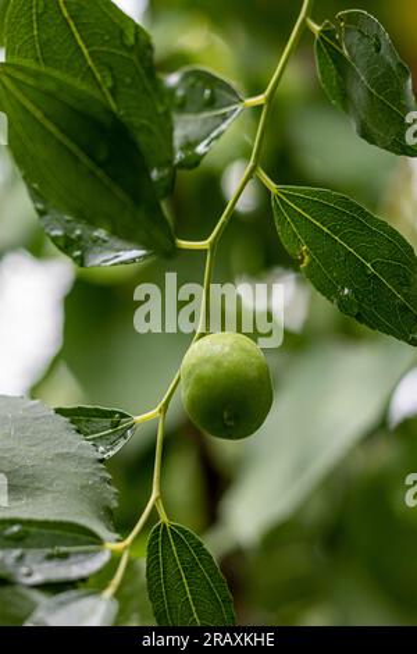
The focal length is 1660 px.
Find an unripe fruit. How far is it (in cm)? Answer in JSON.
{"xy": [227, 386], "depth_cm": 35.4}
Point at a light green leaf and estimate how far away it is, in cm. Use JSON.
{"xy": [185, 580], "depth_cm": 35.6}
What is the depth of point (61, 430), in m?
0.368
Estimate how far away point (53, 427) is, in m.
0.368
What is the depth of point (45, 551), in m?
0.338
